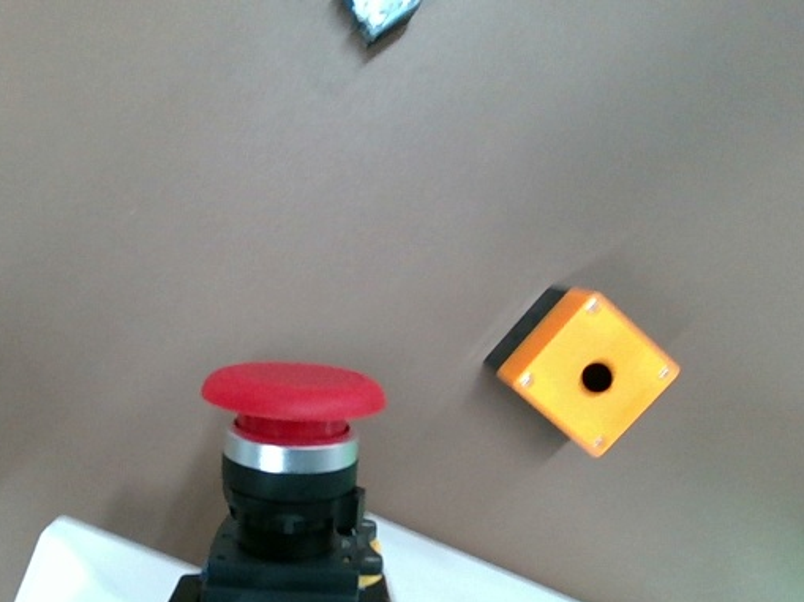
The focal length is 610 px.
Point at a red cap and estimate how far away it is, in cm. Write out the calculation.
Location: (288, 403)
Edge pixels: (212, 403), (384, 403)
Apparent size = 384 - 212 = 172 px
True size ~ 3.7 cm
Distance from the camera = focal length * true size / apparent size = 610 * 3.7 / 172 = 13.1 cm
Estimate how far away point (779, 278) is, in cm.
42.8
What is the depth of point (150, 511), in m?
0.449
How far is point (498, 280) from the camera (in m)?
0.419
